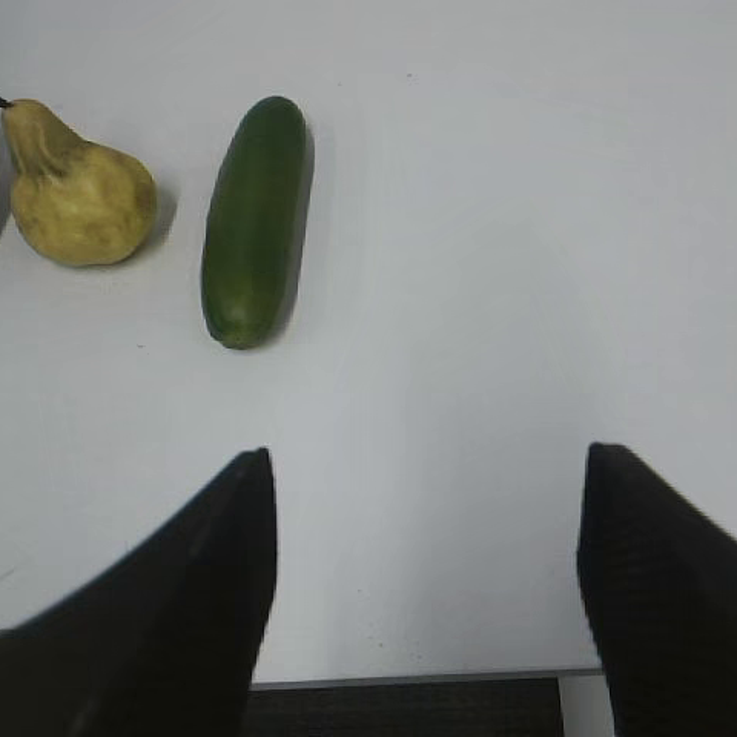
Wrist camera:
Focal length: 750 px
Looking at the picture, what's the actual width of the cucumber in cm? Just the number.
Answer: 4.7
